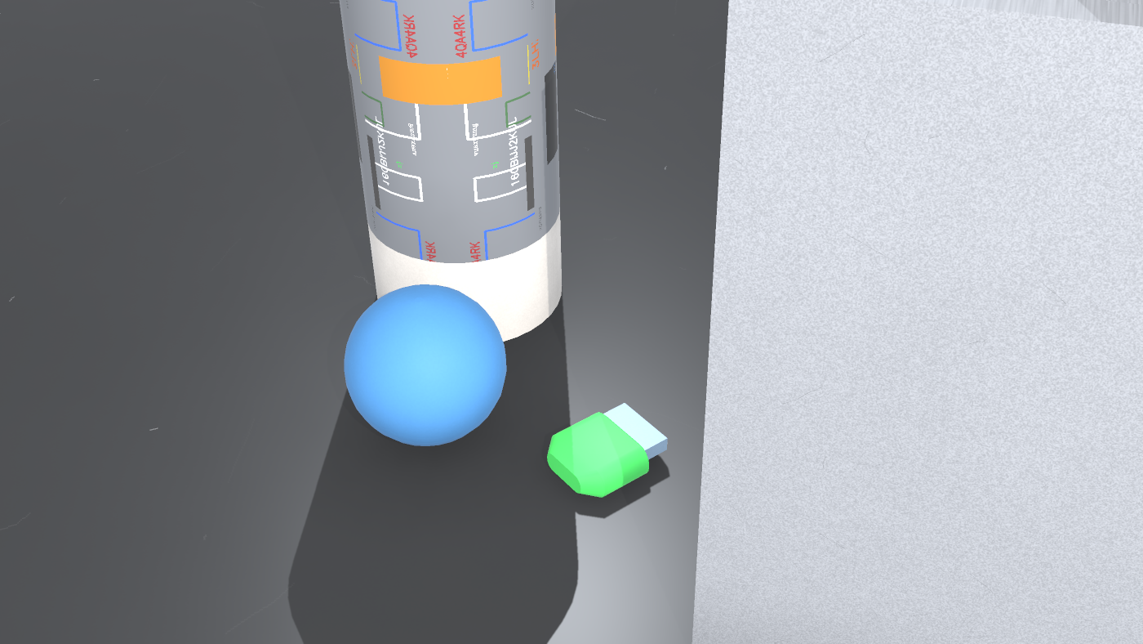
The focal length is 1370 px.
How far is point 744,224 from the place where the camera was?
318mm

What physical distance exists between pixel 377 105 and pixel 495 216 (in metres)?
0.059

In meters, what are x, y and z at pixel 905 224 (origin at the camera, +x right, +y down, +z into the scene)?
(0.074, -0.022, 0.304)

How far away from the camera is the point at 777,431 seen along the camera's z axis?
35.1 centimetres

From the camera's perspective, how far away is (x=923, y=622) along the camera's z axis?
1.230 ft

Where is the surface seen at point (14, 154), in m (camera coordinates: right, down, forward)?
(-0.268, -0.081, 0.661)

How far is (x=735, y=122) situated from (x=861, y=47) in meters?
0.033

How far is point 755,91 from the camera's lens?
0.297m

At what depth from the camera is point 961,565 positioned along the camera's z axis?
35.9 centimetres

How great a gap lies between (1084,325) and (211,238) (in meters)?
0.403

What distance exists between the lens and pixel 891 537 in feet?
1.183

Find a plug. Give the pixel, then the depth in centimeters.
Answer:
(605, 451), 47.0 centimeters

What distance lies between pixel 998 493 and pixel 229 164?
425 millimetres

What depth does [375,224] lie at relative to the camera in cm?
52.2

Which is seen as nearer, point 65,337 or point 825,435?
point 825,435

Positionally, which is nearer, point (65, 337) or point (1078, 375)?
point (1078, 375)

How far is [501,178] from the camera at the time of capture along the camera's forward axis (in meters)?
0.495
